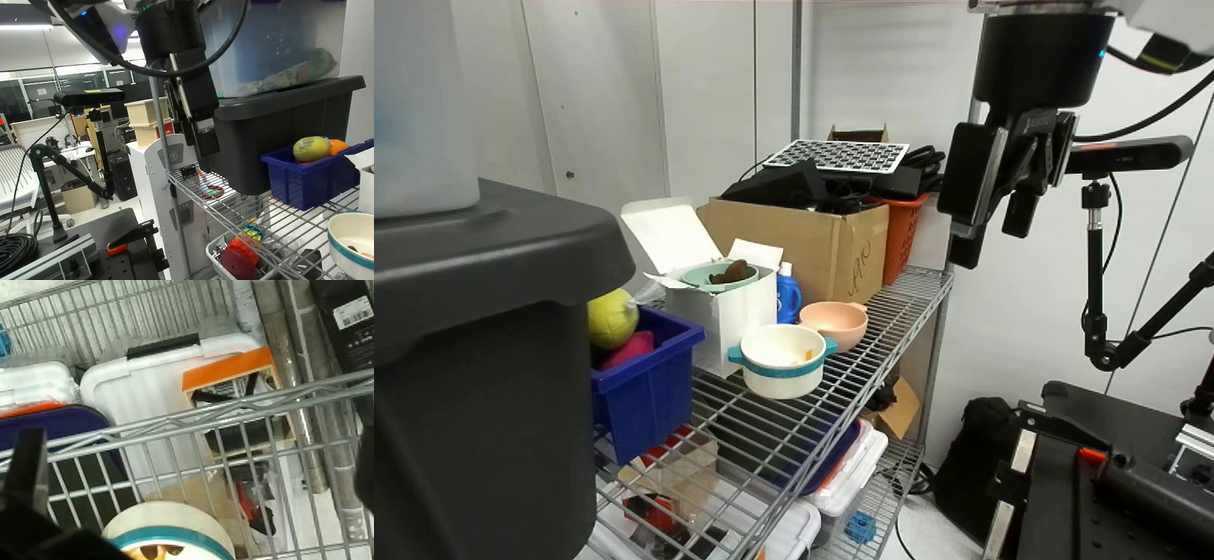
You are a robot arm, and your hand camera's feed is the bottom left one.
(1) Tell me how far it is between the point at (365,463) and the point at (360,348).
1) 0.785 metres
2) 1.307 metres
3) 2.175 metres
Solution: 1
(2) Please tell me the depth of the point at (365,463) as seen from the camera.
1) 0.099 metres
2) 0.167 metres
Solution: 2
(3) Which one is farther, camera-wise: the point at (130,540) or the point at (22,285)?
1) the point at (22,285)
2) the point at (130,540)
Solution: 1
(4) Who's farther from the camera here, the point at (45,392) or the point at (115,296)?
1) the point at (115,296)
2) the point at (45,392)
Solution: 1
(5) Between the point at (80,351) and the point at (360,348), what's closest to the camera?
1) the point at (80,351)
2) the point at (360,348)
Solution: 2
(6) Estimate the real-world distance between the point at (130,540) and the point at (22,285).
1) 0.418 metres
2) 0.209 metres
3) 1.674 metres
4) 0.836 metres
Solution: 4
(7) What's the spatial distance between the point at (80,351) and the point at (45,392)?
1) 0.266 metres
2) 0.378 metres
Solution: 1
